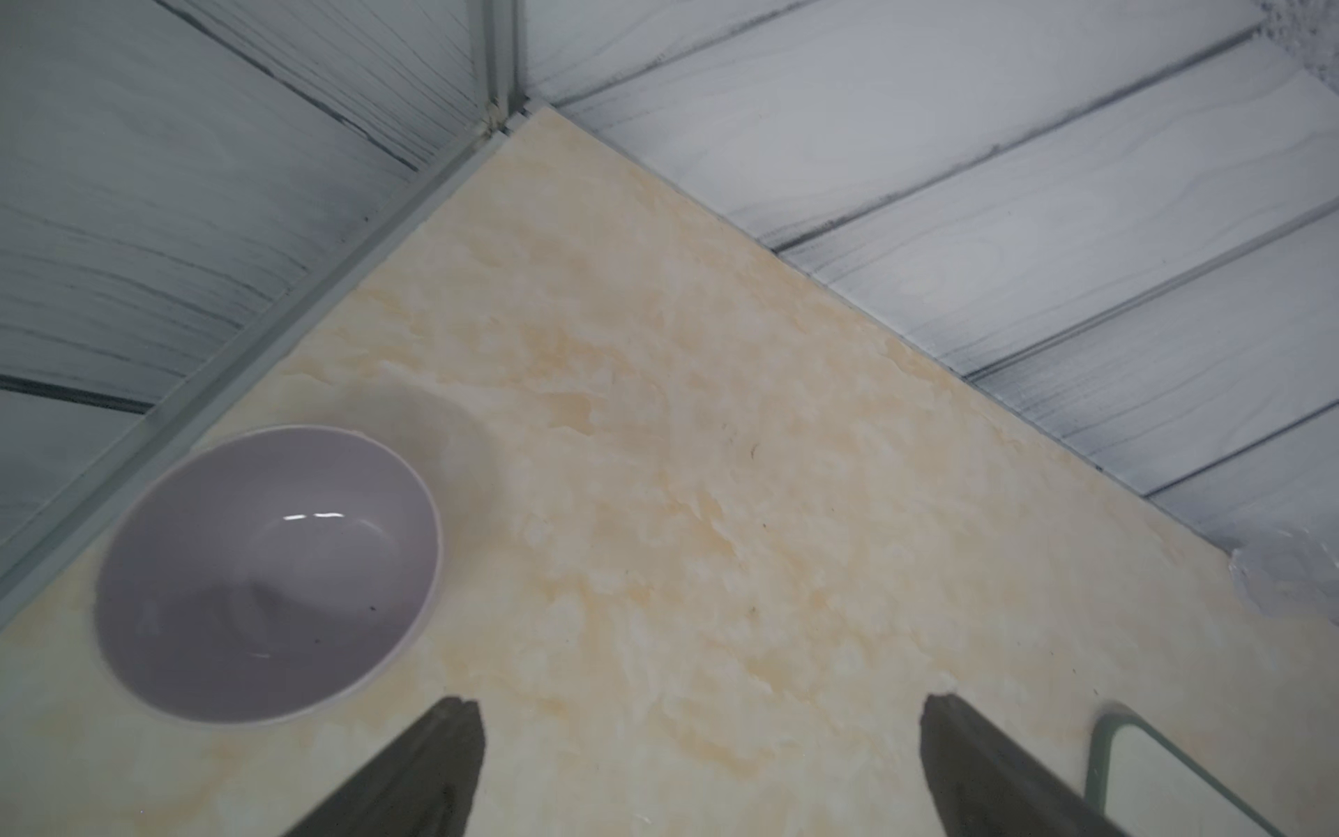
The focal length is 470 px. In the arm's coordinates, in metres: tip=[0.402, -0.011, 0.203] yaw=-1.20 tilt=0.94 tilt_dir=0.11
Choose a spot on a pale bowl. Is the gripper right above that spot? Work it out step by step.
Pale bowl: at (267, 572)
Where the gripper would land: (558, 665)
Offset right in the picture ≈ -0.146 m
Offset up in the picture ≈ 0.039 m
Picture right, in the arm's axes = (cos(yaw), sin(yaw)) = (cos(-1.20), sin(-1.20)) = (0.362, -0.932)
Picture up, in the arm's axes = (-sin(yaw), cos(yaw)) = (0.932, 0.362)
Move = offset right · picture right + offset up · picture up = -0.146 · (0.362, -0.932) + 0.039 · (0.932, 0.362) = (-0.017, 0.150) m
Target = tip + move = (0.402, -0.011) + (-0.017, 0.150) = (0.385, 0.139) m
Distance to move = √((-0.017)² + 0.150²) = 0.151 m
Lined up (within 0.02 m)? 0.151 ≥ 0.02, so no
